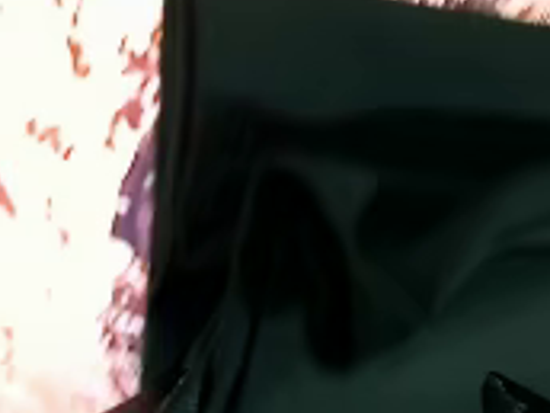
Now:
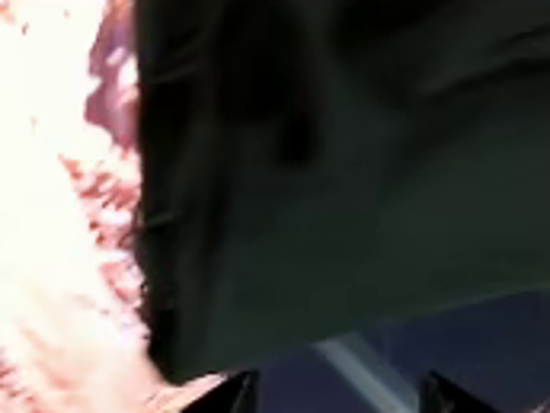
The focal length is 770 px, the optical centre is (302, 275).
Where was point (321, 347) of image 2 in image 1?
out of view
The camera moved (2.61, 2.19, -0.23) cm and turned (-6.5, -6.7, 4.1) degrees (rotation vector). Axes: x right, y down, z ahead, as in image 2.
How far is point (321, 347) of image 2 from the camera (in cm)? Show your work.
Match in image 1: out of view, so can't triangulate
Estimated depth ≈ 28.0 cm
